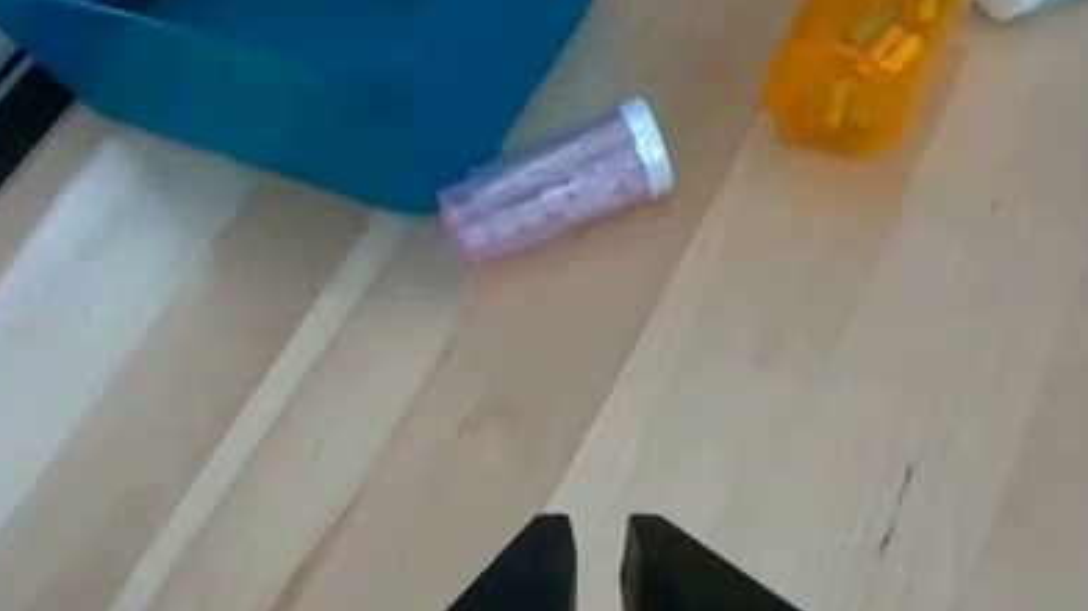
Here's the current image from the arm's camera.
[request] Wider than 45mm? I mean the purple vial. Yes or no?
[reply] no
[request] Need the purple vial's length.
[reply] 62mm
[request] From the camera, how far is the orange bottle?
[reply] 234mm
